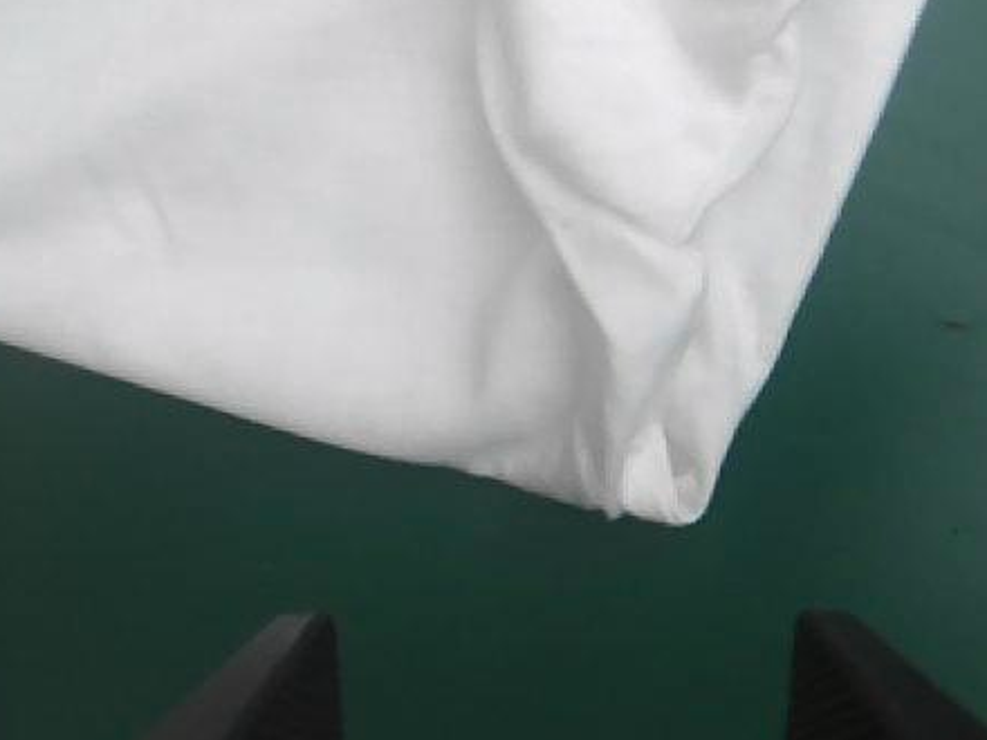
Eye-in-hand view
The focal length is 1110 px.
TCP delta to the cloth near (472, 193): 14mm left, 38mm up and 96mm forward
